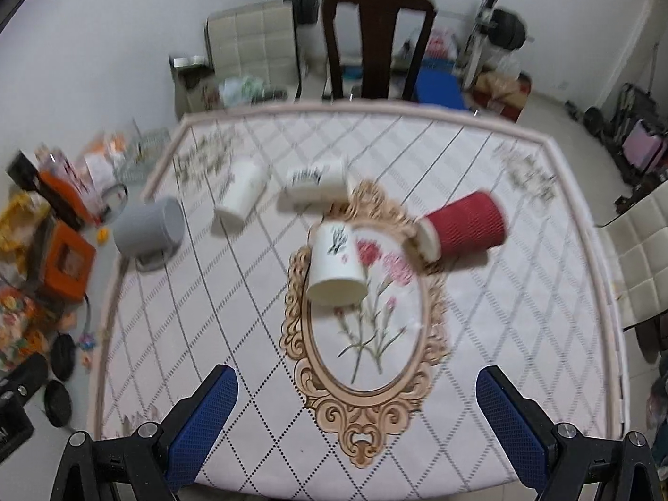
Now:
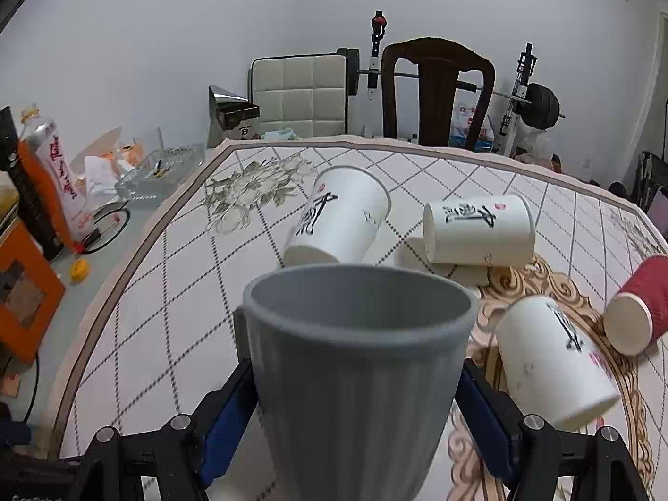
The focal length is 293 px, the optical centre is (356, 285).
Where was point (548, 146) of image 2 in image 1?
[514, 66]
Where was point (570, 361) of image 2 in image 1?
[326, 258]
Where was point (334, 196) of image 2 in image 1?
[233, 178]
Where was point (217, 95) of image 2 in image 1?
[176, 64]
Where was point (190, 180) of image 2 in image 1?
[163, 159]
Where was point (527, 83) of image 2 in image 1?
[492, 8]
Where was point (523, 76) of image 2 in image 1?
[488, 2]
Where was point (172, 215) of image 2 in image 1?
[155, 191]
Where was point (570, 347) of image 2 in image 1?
[329, 252]
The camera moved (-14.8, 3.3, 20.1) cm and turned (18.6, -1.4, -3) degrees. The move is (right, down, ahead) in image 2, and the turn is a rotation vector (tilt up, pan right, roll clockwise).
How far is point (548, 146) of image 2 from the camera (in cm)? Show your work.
Same point in image 1: (514, 66)
Lens distortion: too large to triangulate
Depth by eye ≈ 154.0 cm
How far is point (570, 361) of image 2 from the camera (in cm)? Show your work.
Same point in image 1: (326, 258)
Lens distortion: too large to triangulate
Depth by eye ≈ 12.8 cm
